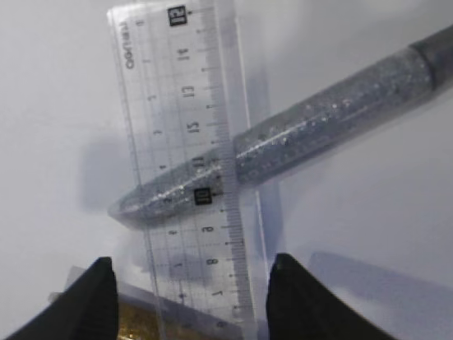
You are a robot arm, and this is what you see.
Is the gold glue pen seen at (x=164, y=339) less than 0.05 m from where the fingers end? Yes.
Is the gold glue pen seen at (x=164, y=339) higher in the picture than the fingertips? No.
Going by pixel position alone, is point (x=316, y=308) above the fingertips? No.
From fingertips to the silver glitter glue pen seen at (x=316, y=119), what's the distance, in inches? About 2.2 in.
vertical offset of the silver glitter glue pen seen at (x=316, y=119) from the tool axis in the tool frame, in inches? 1.7 in up.
